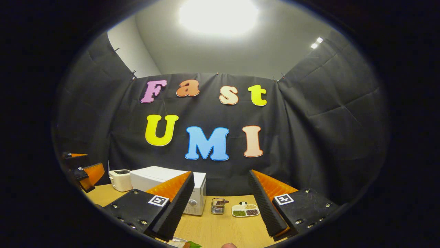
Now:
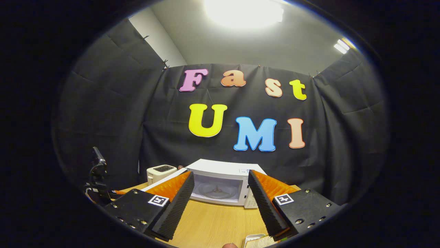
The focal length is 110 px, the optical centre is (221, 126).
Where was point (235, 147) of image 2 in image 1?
[186, 156]
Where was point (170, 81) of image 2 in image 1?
[134, 92]
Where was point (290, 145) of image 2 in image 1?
[246, 154]
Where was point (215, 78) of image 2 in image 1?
[172, 88]
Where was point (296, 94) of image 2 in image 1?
[255, 100]
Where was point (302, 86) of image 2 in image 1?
[263, 92]
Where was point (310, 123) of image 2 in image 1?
[270, 129]
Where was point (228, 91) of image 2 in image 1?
[182, 101]
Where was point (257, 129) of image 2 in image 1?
[207, 139]
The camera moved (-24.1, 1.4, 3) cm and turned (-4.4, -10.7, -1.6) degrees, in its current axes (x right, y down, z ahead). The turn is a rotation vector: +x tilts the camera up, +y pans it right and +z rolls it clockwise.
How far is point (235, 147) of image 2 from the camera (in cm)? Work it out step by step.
Match in image 1: (186, 156)
Lens distortion: too large to triangulate
Estimated depth ≈ 84.3 cm
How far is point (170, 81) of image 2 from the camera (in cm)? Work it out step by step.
Match in image 1: (134, 92)
Lens distortion: too large to triangulate
Estimated depth ≈ 103.1 cm
